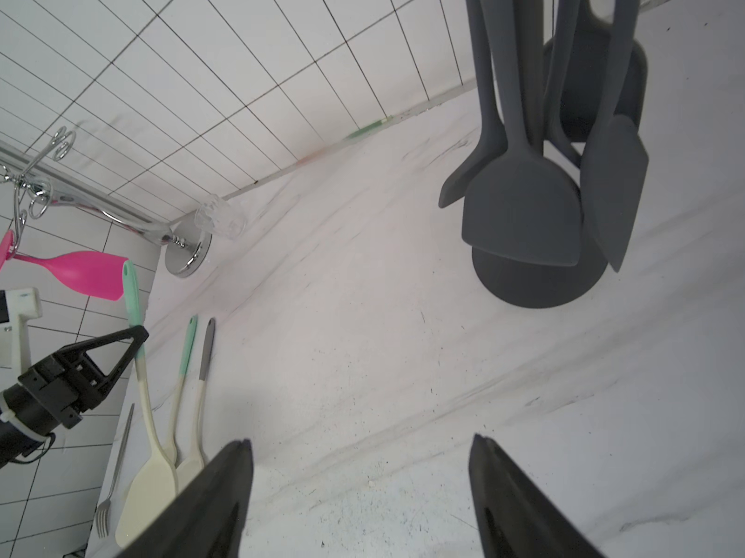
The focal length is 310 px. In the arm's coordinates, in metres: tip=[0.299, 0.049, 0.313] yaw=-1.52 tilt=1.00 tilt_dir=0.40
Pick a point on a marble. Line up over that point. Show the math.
Marble: pixel (641, 392)
Where the gripper would land: (492, 446)
Gap right in the image ≈ 0.135 m
Gap up in the image ≈ 0.042 m
Image right, in the arm's axes = (cos(yaw), sin(yaw)) = (cos(-1.52), sin(-1.52)) = (0.051, -0.999)
Image up, in the arm's axes = (-sin(yaw), cos(yaw)) = (0.999, 0.051)
Move = gap right × image right + gap up × image up = 0.135 × (0.051, -0.999) + 0.042 × (0.999, 0.051) = (0.049, -0.133) m
New position = tip + move = (0.299, 0.049) + (0.049, -0.133) = (0.348, -0.084) m
Length of the move = √(0.049² + (-0.133)²) = 0.142 m
Lined up before moving (within 0.02 m)? 0.142 ≥ 0.02, so no
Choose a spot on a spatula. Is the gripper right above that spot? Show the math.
Spatula: pixel (520, 179)
Where the gripper would land: (492, 446)
Gap right in the image ≈ 0.070 m
Gap up in the image ≈ 0.165 m
Image right, in the arm's axes = (cos(yaw), sin(yaw)) = (cos(-1.52), sin(-1.52)) = (0.051, -0.999)
Image up, in the arm's axes = (-sin(yaw), cos(yaw)) = (0.999, 0.051)
Move = gap right × image right + gap up × image up = 0.070 × (0.051, -0.999) + 0.165 × (0.999, 0.051) = (0.168, -0.062) m
New position = tip + move = (0.299, 0.049) + (0.168, -0.062) = (0.467, -0.013) m
Length of the move = √(0.168² + (-0.062)²) = 0.179 m
Lined up (within 0.02 m)? 0.179 ≥ 0.02, so no
